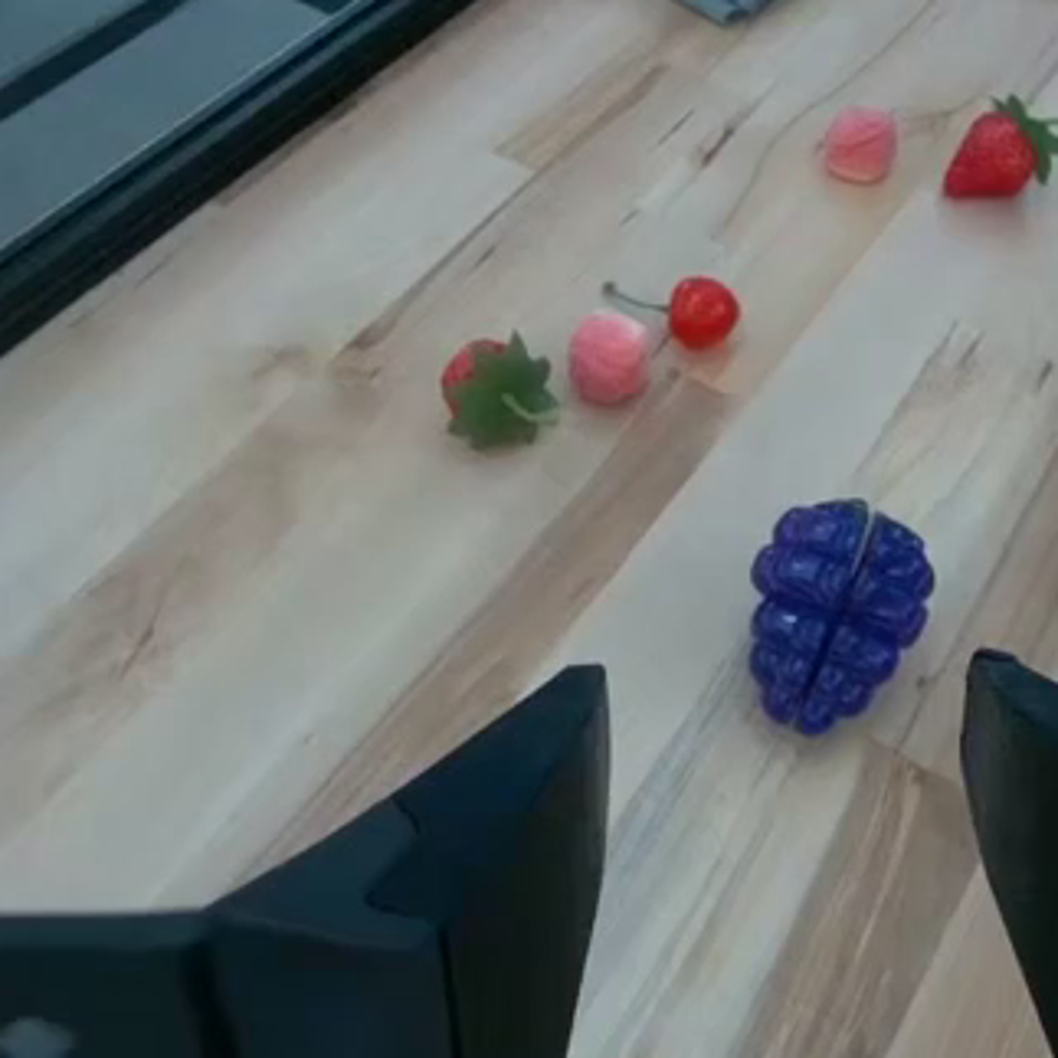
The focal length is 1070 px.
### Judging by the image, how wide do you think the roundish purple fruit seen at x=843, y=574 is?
4.6 cm

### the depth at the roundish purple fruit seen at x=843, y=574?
28.0 cm

